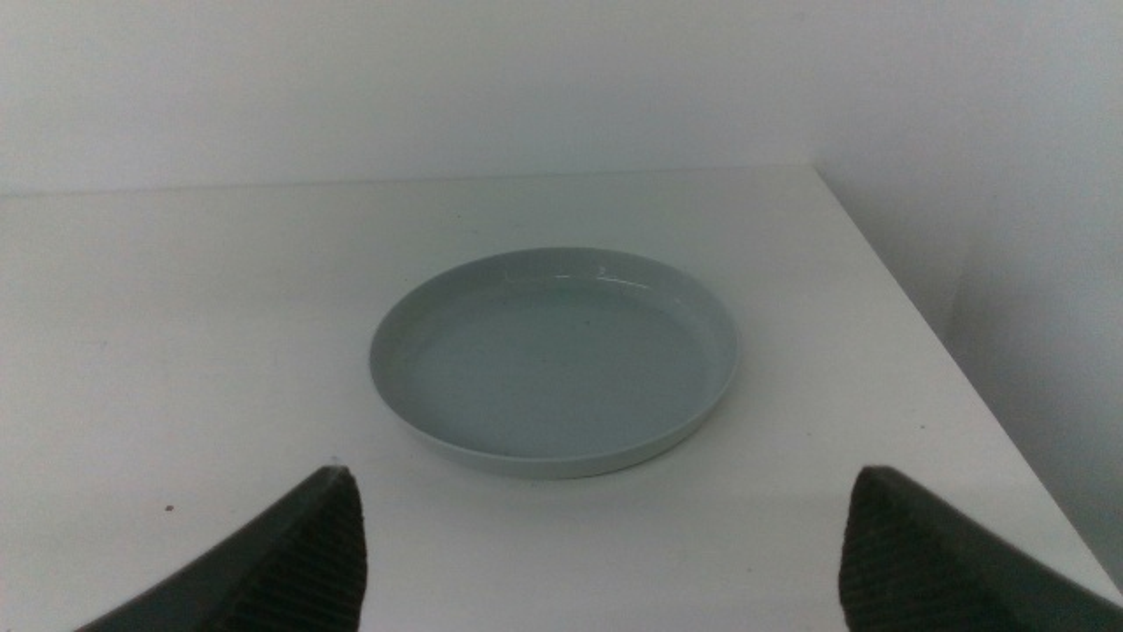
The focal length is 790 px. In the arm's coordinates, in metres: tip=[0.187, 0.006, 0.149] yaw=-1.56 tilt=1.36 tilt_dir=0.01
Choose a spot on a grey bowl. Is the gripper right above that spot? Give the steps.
Grey bowl: at (553, 359)
Where the gripper would land: below the picture
Gap right in the picture ≈ -0.014 m
Gap up in the picture ≈ 0.249 m
Picture right, in the arm's axes = (cos(yaw), sin(yaw)) = (cos(-1.56), sin(-1.56)) = (0.011, -1.000)
Picture up, in the arm's axes = (-sin(yaw), cos(yaw)) = (1.000, 0.011)
Move = gap right * picture right + gap up * picture up = -0.014 * (0.011, -1.000) + 0.249 * (1.000, 0.011) = (0.249, 0.017) m
New position = tip + move = (0.187, 0.006) + (0.249, 0.017) = (0.436, 0.023) m
Distance to move = sqrt(0.249^2 + 0.017^2) = 0.250 m
Lined up (within 0.02 m)? 0.250 >= 0.02, so no
